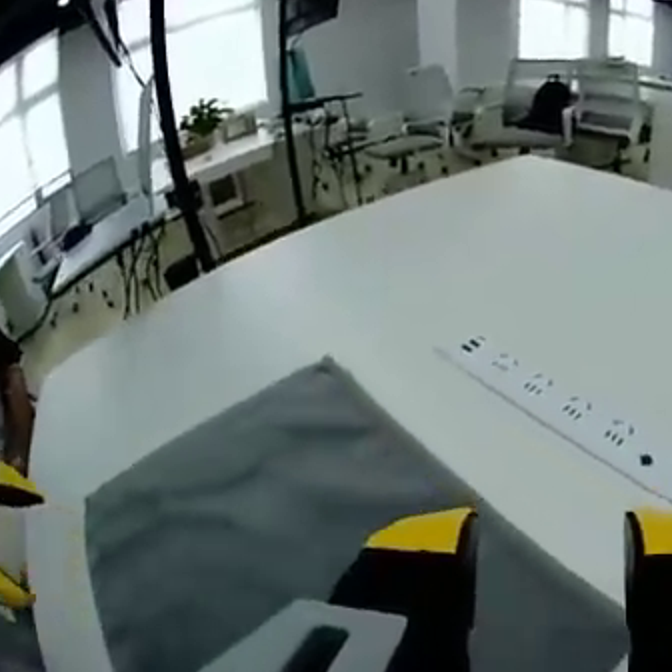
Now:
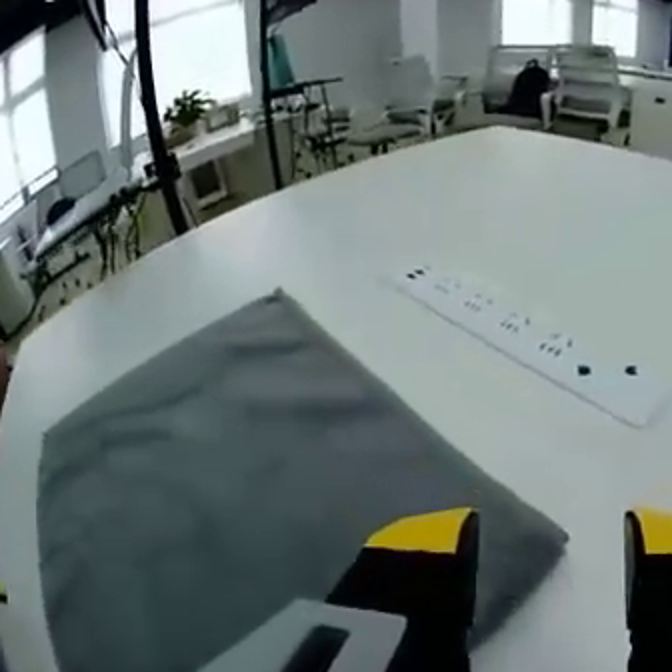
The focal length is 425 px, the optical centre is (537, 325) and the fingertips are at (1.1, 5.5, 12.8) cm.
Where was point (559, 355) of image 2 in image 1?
[621, 443]
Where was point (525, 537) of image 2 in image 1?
[570, 627]
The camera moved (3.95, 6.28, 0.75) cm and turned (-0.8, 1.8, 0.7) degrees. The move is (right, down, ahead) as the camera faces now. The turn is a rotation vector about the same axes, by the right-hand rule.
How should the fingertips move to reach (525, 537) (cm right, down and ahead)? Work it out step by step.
In image 1: (570, 627)
Lens distortion: too large to triangulate
Estimated depth ≈ 19.5 cm
Right of the camera ≈ -0.7 cm
Down from the camera ≈ 10.7 cm
From the fingertips = (right, down, depth) - fingertips = (-0.7, 10.7, 19.5) - (1.1, 5.5, 12.8) = (-1.8, 5.2, 6.7) cm
Between the fingers? no
